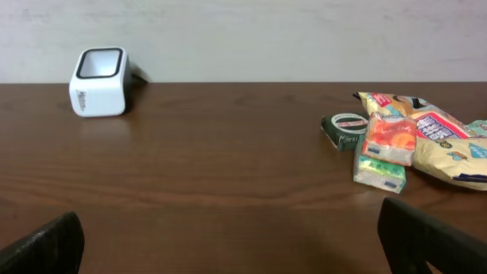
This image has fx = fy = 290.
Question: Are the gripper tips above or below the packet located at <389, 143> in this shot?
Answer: below

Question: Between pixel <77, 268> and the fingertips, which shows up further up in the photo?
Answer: the fingertips

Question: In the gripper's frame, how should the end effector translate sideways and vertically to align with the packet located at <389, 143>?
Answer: right 7.4 in, then down 3.3 in

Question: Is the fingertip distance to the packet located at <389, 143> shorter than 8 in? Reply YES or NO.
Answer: NO

